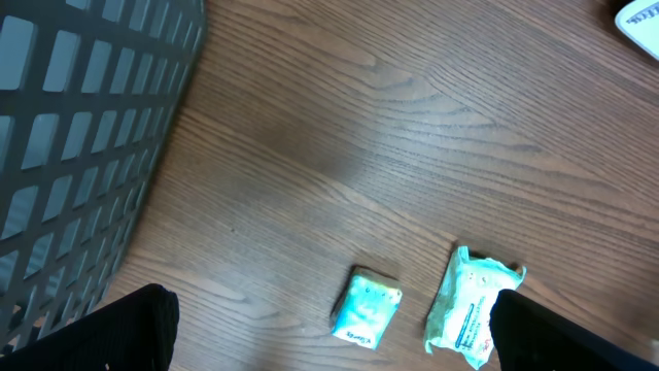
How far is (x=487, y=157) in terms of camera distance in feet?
1.086

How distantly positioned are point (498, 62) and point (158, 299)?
335 mm

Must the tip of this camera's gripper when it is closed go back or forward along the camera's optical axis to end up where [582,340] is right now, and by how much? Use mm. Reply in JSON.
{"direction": "back", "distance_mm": 30}

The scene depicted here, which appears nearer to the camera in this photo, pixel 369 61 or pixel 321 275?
pixel 369 61

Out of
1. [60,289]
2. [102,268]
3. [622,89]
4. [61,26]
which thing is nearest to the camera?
[61,26]

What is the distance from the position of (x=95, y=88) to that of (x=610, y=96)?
1.358 ft

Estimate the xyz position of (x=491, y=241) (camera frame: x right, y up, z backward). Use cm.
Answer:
(16.9, -5.8, -35.1)

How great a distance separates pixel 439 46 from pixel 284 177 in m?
0.192

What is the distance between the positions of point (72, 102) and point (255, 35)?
0.627 feet

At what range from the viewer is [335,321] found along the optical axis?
35.0 centimetres

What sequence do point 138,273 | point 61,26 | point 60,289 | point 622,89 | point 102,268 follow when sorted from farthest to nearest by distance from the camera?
point 138,273
point 622,89
point 102,268
point 60,289
point 61,26

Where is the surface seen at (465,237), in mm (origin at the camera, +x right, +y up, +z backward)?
(141, -54, -350)

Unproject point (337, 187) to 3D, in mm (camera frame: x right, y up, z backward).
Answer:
(6, -1, -340)

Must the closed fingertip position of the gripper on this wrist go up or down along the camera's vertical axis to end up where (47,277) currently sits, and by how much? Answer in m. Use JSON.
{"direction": "down", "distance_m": 0.022}

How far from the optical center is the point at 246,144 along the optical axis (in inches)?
13.02

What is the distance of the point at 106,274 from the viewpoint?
0.308 m

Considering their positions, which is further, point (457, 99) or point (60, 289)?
point (457, 99)

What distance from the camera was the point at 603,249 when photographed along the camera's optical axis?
1.155 feet

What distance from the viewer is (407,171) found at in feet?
1.100

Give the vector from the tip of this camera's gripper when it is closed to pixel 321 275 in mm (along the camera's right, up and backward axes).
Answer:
(-9, -63, -266)

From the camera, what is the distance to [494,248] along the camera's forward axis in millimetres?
353

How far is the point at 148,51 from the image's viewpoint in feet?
0.653

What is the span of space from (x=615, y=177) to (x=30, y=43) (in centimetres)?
45.2

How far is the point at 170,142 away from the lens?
1.084 ft

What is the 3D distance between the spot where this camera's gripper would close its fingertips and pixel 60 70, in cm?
14.5

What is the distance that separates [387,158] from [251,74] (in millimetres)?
153

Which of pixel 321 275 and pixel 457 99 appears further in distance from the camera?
pixel 321 275
